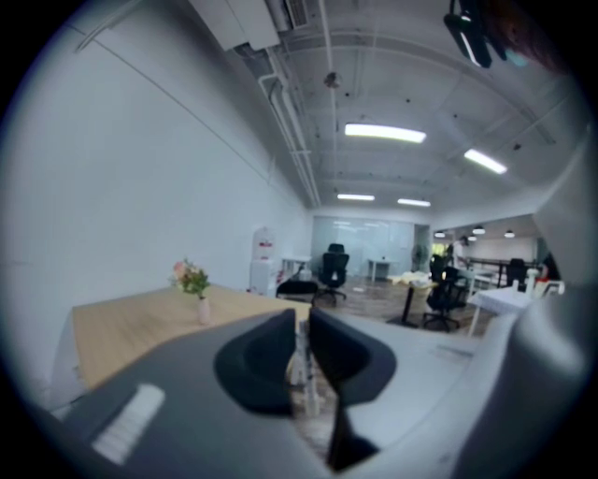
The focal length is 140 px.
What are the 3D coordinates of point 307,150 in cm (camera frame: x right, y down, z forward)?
(13.9, -150.2, 213.7)

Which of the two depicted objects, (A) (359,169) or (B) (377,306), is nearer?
(B) (377,306)

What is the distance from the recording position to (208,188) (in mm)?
1093

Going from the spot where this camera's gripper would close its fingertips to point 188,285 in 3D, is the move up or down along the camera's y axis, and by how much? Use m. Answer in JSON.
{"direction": "down", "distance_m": 0.128}

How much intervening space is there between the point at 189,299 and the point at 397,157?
4.718 meters

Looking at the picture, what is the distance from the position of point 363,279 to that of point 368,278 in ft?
0.885

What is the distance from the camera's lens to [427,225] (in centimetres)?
447.1

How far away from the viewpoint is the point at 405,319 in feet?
5.360

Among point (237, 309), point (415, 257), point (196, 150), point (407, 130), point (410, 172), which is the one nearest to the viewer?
point (237, 309)

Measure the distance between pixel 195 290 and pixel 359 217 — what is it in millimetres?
5311

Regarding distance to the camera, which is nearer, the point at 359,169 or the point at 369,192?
the point at 359,169

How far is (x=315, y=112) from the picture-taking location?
2055mm

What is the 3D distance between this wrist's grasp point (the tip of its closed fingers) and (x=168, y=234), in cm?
113.6

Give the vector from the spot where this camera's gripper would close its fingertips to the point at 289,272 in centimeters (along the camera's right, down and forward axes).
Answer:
(-26.6, 77.7, 329.0)

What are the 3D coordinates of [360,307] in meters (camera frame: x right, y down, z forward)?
(1.124, 1.270, 2.344)

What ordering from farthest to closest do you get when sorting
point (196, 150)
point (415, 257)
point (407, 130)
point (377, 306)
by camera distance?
point (415, 257) > point (377, 306) > point (407, 130) > point (196, 150)

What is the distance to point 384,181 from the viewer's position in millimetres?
4087

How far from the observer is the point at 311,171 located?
274.1 cm

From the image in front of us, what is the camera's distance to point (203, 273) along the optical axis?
0.488 metres

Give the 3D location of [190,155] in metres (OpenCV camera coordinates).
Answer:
(-0.856, -0.652, 0.838)

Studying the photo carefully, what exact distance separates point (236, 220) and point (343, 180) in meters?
4.011

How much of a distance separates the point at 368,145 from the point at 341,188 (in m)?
2.237

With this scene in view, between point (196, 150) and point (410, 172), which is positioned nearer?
point (196, 150)

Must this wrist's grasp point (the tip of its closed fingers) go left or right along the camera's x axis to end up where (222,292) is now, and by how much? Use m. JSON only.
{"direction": "left", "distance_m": 0.558}

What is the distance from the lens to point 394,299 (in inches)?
104.62

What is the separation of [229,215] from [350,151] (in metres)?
3.209

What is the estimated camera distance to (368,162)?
3.502 m
